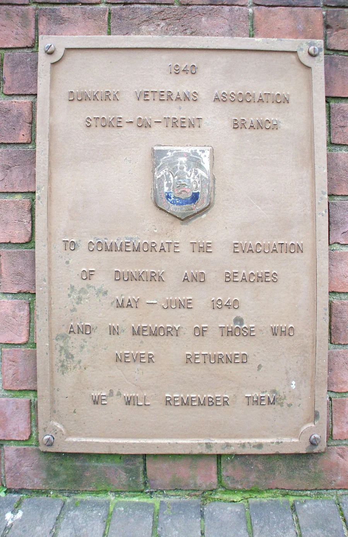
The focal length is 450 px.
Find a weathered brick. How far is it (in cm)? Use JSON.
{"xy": [71, 470], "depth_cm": 71.6}
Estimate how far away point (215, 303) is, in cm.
69.4
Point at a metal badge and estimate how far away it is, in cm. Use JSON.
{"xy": [182, 179], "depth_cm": 68.1}
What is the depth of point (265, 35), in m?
0.717
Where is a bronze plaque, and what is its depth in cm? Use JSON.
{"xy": [181, 245], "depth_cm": 69.2}
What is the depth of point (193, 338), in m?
0.695
